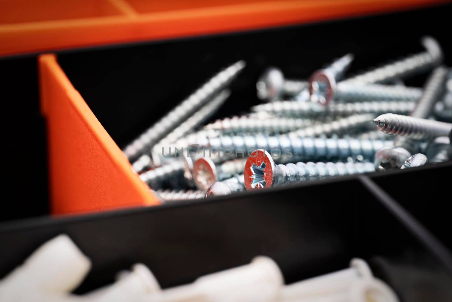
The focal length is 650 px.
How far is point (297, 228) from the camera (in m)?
0.102
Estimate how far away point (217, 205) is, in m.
0.095
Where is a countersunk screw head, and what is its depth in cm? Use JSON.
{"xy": [390, 158], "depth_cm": 12.5}
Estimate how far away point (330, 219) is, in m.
0.103
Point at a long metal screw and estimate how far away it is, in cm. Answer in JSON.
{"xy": [293, 146], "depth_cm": 13.3}
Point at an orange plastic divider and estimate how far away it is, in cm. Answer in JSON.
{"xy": [83, 152], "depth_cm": 12.2}
